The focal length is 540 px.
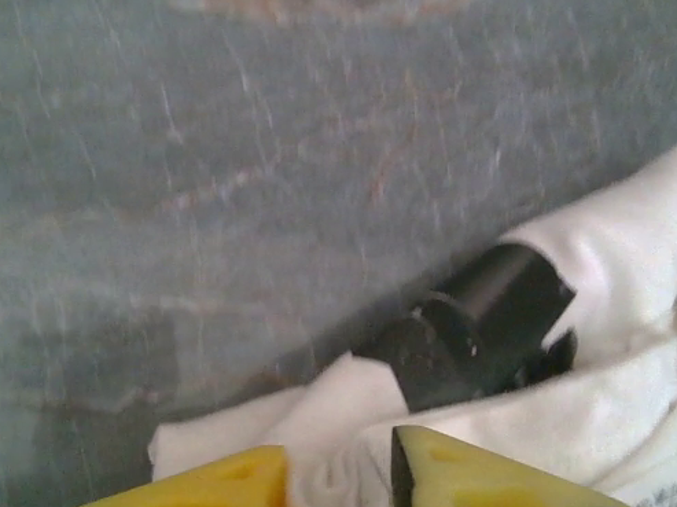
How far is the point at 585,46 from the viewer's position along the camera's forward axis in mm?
197

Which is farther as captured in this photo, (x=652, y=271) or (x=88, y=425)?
(x=652, y=271)

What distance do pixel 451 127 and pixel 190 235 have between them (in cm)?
8.7

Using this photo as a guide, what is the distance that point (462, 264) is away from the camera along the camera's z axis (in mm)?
160

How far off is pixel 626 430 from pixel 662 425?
0.46 inches

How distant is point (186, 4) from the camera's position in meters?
0.141

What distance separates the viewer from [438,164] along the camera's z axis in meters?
0.163

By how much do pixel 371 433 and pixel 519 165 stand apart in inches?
4.31

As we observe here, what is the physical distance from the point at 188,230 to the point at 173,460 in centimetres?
5.3

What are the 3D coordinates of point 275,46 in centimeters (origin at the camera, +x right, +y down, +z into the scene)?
(-1.7, -5.7, 14.9)

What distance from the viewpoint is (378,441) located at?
9.8cm

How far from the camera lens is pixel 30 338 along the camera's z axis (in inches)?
4.48

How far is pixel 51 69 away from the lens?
12.5 centimetres

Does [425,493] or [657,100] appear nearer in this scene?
[425,493]

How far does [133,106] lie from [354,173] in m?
0.060

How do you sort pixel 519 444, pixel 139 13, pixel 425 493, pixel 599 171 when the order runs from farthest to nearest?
1. pixel 599 171
2. pixel 139 13
3. pixel 519 444
4. pixel 425 493

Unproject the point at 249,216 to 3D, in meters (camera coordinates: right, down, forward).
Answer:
(-0.023, -0.009, 0.137)

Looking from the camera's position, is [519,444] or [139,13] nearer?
[519,444]

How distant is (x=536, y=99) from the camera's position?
183 mm

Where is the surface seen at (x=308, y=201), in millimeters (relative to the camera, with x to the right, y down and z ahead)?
(-8, -14, 144)

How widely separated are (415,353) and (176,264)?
0.060 metres

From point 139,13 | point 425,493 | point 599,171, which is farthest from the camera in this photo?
point 599,171

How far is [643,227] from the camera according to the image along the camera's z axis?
0.145 meters
